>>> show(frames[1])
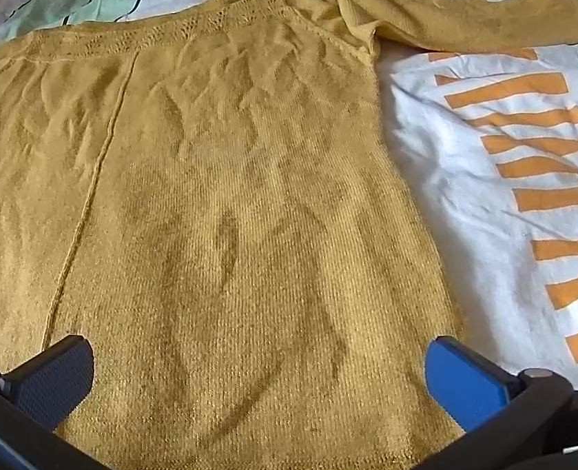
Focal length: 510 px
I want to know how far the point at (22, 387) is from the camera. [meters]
0.090 meters

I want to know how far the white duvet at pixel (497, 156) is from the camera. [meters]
0.289 meters

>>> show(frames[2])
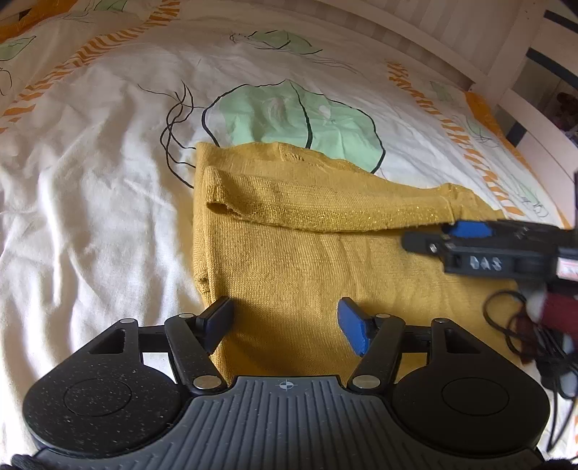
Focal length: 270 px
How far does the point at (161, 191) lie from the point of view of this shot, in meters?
0.180 meters

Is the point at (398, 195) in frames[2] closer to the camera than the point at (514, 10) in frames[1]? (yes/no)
yes

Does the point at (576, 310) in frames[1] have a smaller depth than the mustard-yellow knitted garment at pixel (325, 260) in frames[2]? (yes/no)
no

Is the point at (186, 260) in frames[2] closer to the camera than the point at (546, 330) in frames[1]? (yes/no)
yes

